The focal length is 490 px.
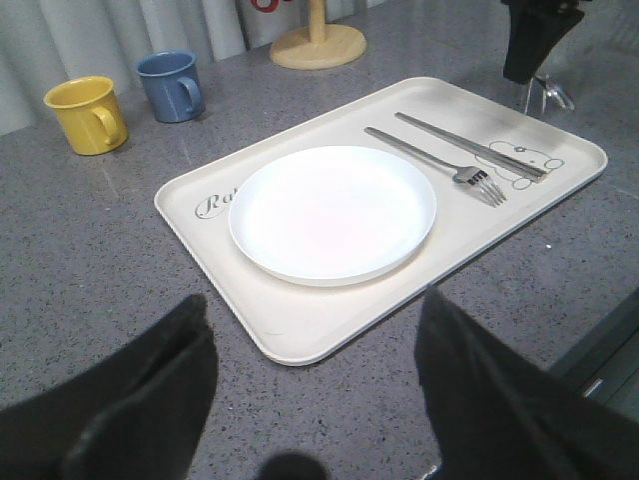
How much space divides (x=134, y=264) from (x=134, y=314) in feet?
0.195

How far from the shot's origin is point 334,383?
32.4cm

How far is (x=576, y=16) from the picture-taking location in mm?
436

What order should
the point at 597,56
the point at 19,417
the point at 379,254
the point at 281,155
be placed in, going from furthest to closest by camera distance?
the point at 597,56 → the point at 281,155 → the point at 379,254 → the point at 19,417

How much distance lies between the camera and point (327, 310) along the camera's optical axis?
36.9cm

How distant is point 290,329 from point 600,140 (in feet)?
1.220

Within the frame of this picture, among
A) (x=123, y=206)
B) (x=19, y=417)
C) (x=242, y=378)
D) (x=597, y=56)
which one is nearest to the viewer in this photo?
(x=19, y=417)

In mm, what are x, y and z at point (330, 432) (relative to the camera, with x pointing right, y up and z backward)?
(6, -130, -300)

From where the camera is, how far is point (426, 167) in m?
0.496

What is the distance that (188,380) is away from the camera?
9.3 centimetres

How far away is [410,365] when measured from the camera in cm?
33.0

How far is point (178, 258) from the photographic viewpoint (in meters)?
0.433

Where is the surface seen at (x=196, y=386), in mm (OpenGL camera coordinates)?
(-24, -33, -97)

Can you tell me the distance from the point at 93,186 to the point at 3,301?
16.1cm

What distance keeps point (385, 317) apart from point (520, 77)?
0.272 meters

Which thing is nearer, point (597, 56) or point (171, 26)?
point (597, 56)

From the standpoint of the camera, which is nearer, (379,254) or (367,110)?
(379,254)

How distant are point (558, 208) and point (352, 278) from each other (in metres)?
0.200

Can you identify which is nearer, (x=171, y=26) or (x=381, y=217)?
(x=381, y=217)

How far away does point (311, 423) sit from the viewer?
1.002 feet

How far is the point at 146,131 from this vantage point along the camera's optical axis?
62.0cm

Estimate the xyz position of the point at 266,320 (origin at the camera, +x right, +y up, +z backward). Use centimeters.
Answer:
(-4.1, -7.7, -36.8)

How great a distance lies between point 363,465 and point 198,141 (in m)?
0.421
